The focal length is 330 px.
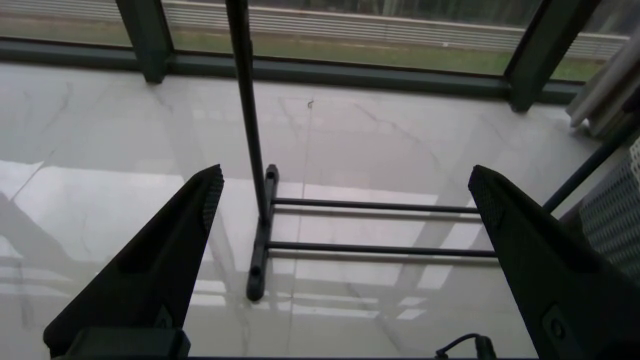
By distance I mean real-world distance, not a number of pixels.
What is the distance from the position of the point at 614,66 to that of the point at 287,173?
3.892ft

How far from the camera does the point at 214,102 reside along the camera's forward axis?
1.260 m

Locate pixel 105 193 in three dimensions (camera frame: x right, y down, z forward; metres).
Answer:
(-0.616, 0.037, 0.945)

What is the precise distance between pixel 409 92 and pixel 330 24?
16.84 inches

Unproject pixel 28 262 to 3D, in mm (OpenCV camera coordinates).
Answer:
(-707, 201, 794)

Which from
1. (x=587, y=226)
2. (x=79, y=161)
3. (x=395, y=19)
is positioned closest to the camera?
(x=587, y=226)

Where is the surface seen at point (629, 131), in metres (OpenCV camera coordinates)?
(0.596, -0.094, 0.611)

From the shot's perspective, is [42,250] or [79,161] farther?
[79,161]

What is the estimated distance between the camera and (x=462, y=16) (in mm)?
1236

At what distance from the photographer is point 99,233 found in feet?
2.823

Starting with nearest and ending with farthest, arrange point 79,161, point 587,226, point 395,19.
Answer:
point 587,226 → point 79,161 → point 395,19

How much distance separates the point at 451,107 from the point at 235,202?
0.947 m

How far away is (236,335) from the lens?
0.712m

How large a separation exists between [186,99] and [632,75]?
1.584 metres

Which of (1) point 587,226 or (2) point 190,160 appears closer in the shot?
(1) point 587,226

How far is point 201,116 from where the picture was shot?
1.202m

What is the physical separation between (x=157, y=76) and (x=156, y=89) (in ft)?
0.183

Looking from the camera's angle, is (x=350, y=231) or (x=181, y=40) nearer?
(x=350, y=231)

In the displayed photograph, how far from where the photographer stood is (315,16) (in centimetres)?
125.7

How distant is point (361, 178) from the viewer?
1043 millimetres

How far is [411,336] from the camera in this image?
2.398 feet

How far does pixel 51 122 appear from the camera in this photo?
1128 millimetres

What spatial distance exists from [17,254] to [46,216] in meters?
0.115
